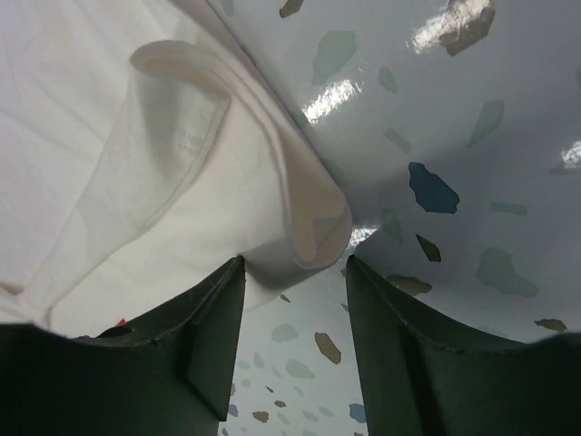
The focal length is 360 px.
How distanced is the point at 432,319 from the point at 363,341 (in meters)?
0.033

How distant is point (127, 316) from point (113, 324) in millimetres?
39

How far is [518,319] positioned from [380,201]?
2.53 inches

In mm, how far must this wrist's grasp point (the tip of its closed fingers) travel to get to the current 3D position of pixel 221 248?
44

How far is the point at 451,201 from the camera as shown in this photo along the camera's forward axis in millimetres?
120

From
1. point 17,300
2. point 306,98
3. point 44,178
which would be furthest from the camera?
point 17,300

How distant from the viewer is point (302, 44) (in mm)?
121

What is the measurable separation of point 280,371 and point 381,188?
138 mm

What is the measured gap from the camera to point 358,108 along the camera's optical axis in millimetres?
121

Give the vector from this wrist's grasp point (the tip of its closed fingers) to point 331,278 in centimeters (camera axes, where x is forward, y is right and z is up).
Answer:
(1.1, 1.7, -0.7)

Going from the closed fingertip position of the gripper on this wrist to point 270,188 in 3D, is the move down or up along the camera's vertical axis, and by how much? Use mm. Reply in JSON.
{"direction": "up", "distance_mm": 31}

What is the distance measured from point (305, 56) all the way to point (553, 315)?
122mm

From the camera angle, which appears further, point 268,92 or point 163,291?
point 163,291

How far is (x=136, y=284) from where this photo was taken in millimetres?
247

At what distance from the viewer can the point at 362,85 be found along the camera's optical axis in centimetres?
11.7

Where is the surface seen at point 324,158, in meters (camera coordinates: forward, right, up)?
(0.136, 0.010, 0.025)

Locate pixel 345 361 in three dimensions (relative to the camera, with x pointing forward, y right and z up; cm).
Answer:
(18.1, 2.4, -7.0)

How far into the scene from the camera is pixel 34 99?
219 millimetres

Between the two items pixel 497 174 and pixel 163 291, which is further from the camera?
pixel 163 291

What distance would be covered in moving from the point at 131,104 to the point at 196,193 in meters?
0.051

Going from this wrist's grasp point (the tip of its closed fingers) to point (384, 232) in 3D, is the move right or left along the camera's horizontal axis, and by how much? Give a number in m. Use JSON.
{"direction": "right", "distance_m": 0.035}

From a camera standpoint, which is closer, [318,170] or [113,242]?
[318,170]

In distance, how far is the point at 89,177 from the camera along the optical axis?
0.225 metres

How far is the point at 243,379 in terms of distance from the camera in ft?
0.788

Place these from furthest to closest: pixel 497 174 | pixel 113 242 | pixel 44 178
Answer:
pixel 44 178 > pixel 113 242 > pixel 497 174

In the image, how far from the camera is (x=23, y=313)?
428 mm

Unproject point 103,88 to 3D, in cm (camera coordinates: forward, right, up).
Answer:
(18.2, -10.0, 6.9)
